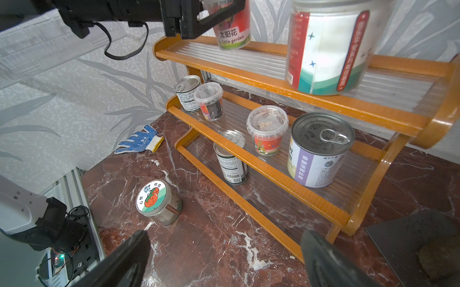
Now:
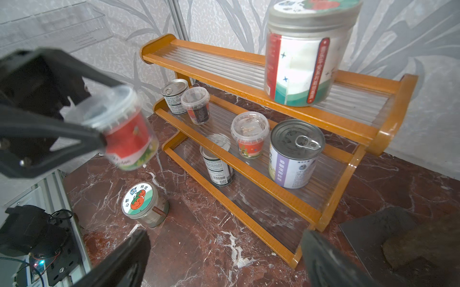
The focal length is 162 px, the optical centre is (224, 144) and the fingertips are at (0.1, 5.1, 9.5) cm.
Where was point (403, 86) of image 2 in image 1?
[458, 66]
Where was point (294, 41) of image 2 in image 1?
[325, 18]
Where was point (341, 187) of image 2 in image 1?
[374, 186]
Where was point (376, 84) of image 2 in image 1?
[419, 67]
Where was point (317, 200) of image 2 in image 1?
[341, 200]
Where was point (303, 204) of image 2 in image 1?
[328, 204]
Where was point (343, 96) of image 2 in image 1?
[378, 82]
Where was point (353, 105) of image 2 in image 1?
[391, 92]
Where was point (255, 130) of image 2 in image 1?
[273, 125]
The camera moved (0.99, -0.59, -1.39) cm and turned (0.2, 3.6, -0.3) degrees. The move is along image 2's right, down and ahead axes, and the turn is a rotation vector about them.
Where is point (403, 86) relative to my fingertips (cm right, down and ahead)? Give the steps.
Same point in image 1: (458, 66)
Lens distortion: small
With the camera's turn undone = (458, 66) rotated by (-0.2, -3.6, 0.3) degrees = (429, 74)
Shift in x = 429 - 403 = 26 px
Pixels from centre = 429 - 224 = 205 px
Depth = (focal length * move right - pixels from centre * move ahead) / shift = (162 * 0.99 - 205 * (-1.39)) / 26 = (160.38 - (-284.95)) / 26 = 445.33 / 26 = 17.1 cm
Right of the camera ≈ 19.0 cm
Down from the camera ≈ -5.7 cm
From the fingertips = (right, down, depth) - fingertips = (19.0, -5.7, 17.1) - (0.1, 5.1, 9.5) = (18.9, -10.8, 7.6) cm
Between the fingers? no
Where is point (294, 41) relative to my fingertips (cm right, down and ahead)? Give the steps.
Same point in image 1: (325, 18)
Lens distortion: small
With the camera's turn undone = (325, 18) rotated by (-0.2, -3.6, 0.3) degrees = (312, 24)
Shift in x = 312 - 294 = 18 px
Pixels from centre = 312 - 224 = 88 px
Depth = (focal length * move right - pixels from centre * move ahead) / shift = (162 * 0.99 - 88 * (-1.39)) / 18 = (160.38 - (-122.32)) / 18 = 282.7 / 18 = 15.7 cm
Right of the camera ≈ 6.8 cm
Down from the camera ≈ -9.4 cm
From the fingertips = (right, down, depth) - fingertips = (6.8, -9.4, 15.7) - (0.1, 5.1, 9.5) = (6.7, -14.5, 6.2) cm
Between the fingers? no
